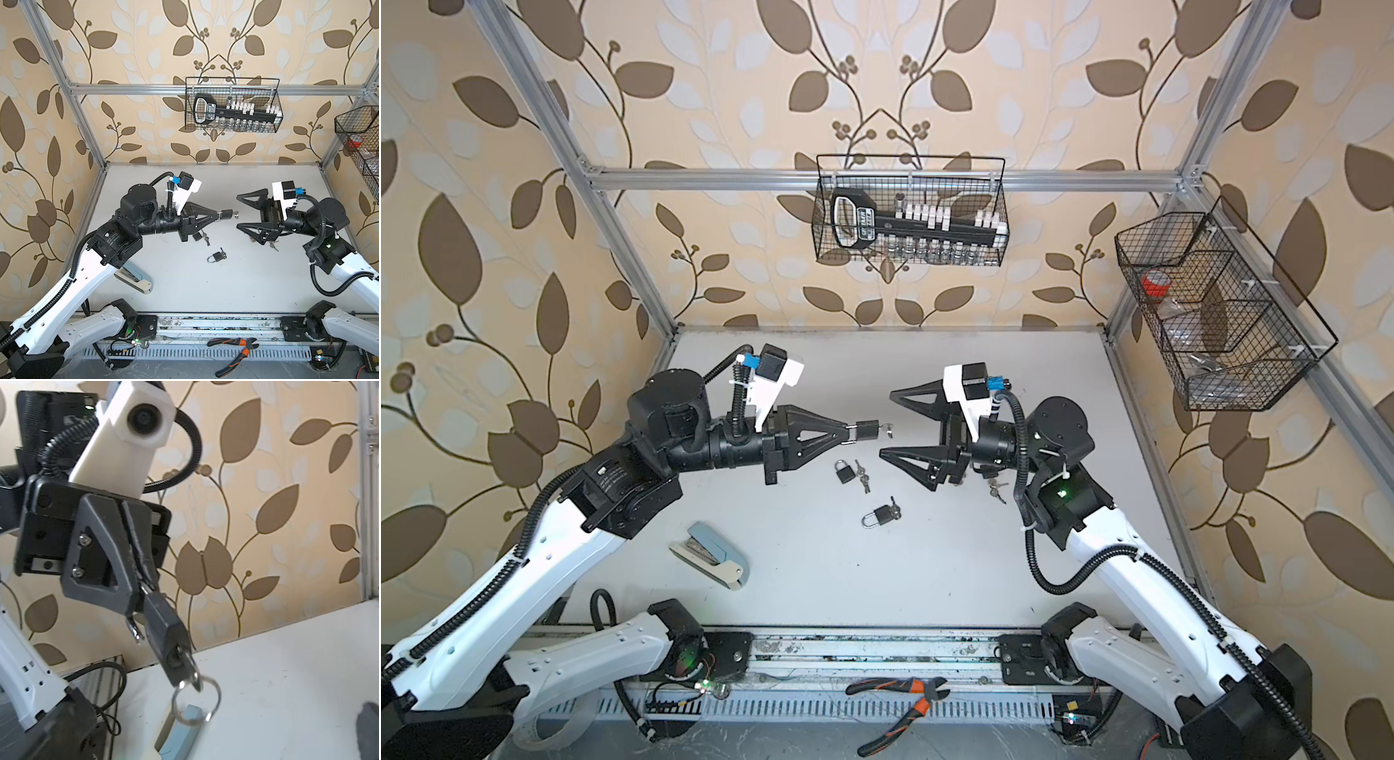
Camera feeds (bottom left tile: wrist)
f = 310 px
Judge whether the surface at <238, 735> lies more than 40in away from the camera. nope
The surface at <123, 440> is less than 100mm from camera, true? nope
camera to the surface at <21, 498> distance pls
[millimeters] 290
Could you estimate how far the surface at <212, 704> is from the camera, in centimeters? 63.2
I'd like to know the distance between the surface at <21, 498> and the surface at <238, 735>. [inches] 19.1
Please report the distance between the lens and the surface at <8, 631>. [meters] 0.486
